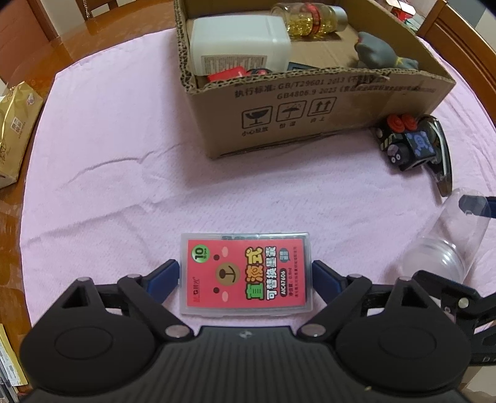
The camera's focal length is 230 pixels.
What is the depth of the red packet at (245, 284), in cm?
14.5
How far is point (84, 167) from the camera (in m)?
0.178
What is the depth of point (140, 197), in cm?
16.9
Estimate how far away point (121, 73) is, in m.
0.216
